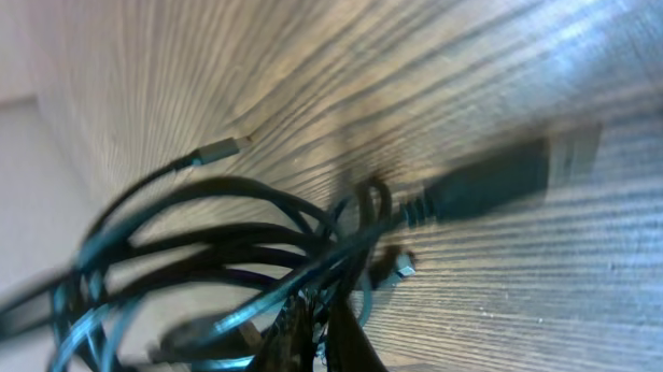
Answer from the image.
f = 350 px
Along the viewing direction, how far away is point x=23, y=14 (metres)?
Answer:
0.484 metres
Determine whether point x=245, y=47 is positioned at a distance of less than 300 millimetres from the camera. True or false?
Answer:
true
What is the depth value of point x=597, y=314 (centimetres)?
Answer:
10.6 centimetres
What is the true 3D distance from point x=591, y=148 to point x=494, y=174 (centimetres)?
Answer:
2.6 centimetres
